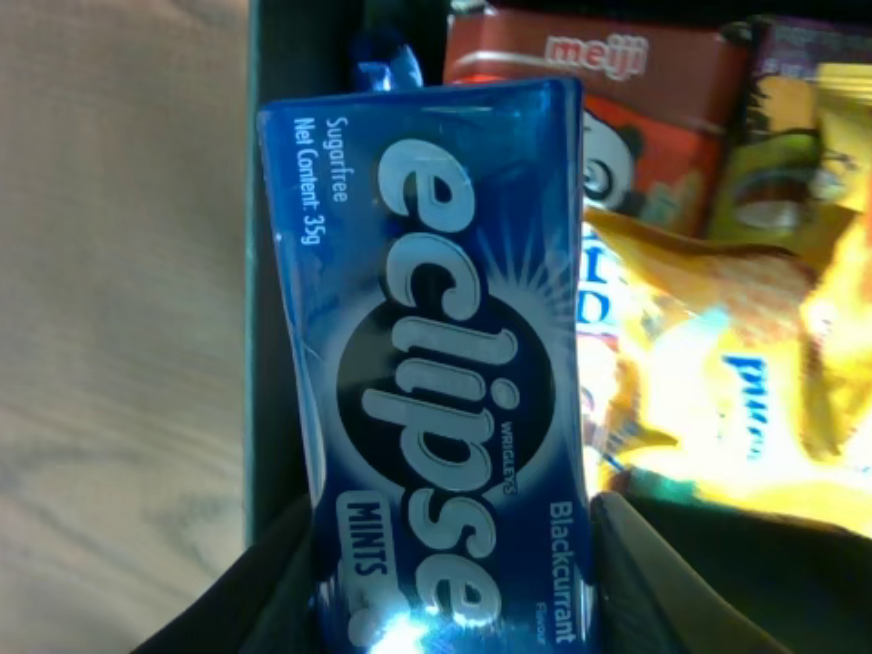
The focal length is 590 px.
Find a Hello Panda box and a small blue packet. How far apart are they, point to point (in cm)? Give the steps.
Hello Panda box: at (663, 73), depth ≈ 14.2 cm
Small blue packet: at (426, 178), depth ≈ 6.9 cm
Gap across the image ≈ 7.0 cm
Depth gap = 14.2 − 6.9 = 7.3 cm
Straight-line distance = √(gap across the image² + depth gap²) = √(7.0² + 7.3²) = 10.1 cm
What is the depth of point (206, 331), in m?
0.237
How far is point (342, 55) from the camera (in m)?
0.163
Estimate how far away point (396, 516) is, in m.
0.075
